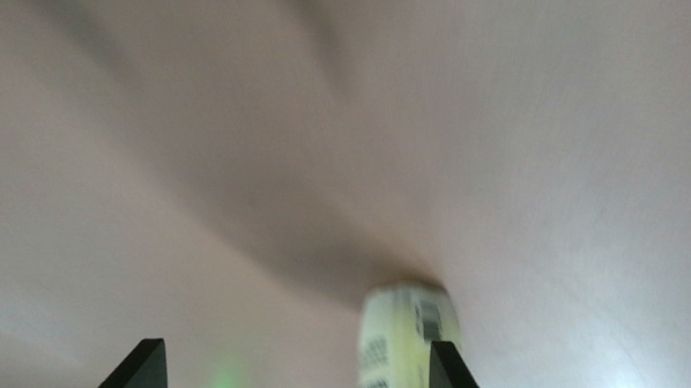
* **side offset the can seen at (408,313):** right: 0.067 meters
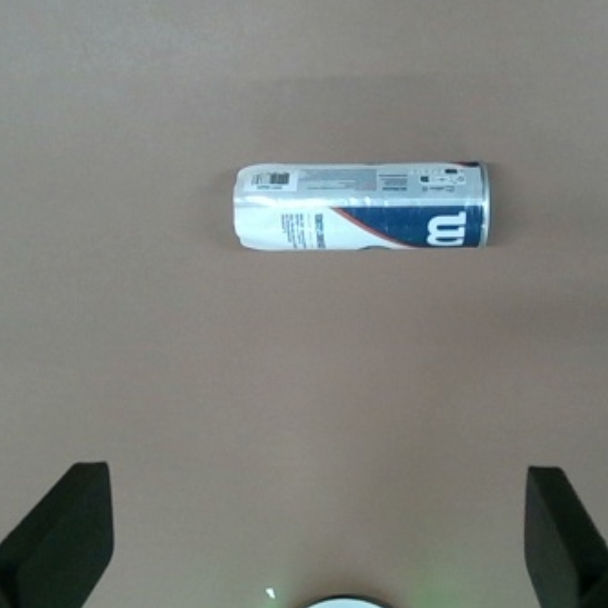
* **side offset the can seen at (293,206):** left: 0.046 meters
